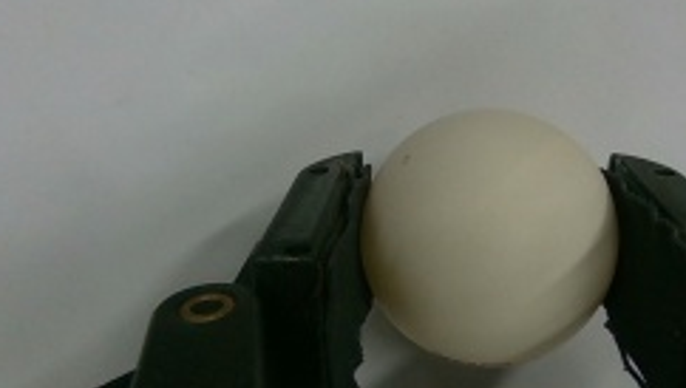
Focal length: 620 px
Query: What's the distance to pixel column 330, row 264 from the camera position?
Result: About 2.9 in.
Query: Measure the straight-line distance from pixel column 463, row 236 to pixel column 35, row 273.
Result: They're about 3.5 in apart.
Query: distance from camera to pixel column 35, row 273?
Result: Around 4.9 in.
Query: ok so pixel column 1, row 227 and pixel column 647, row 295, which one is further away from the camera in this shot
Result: pixel column 1, row 227
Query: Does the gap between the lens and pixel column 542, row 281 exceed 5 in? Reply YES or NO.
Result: NO
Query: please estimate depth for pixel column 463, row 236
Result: 2.8 in or so.
